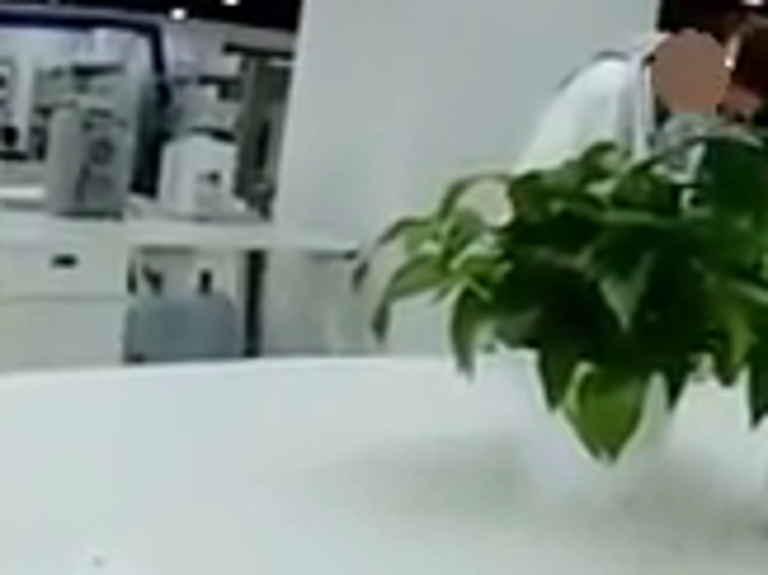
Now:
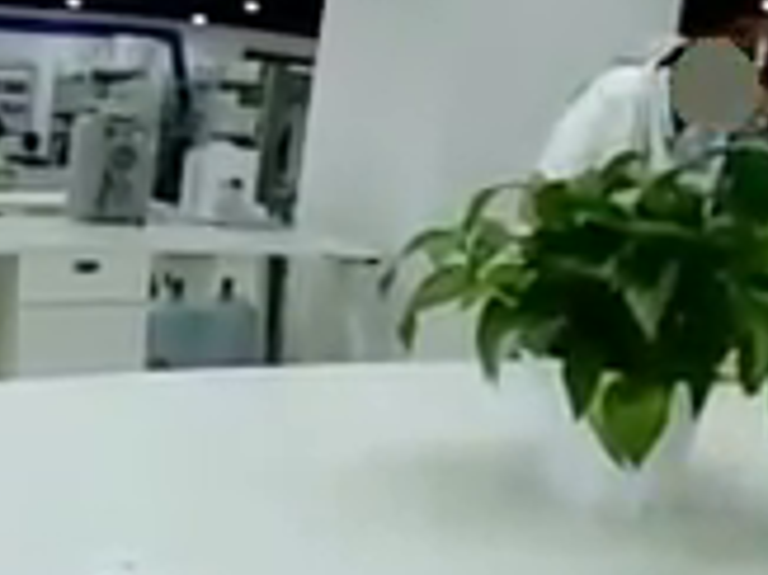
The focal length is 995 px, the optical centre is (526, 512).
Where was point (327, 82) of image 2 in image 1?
[306, 76]
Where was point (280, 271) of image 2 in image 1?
[258, 265]
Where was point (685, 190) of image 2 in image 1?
[661, 180]
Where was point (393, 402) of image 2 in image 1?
[368, 398]
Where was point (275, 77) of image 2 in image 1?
[255, 71]
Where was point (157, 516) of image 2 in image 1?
[130, 512]
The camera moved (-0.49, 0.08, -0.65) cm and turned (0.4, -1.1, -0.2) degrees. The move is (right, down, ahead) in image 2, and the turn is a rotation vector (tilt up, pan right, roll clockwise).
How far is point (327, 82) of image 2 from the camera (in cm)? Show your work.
Same point in image 1: (306, 76)
Lens distortion: too large to triangulate
Estimated depth ≈ 340.2 cm
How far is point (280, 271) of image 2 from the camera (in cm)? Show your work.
Same point in image 1: (258, 265)
Lens distortion: too large to triangulate
Estimated depth ≈ 381.4 cm
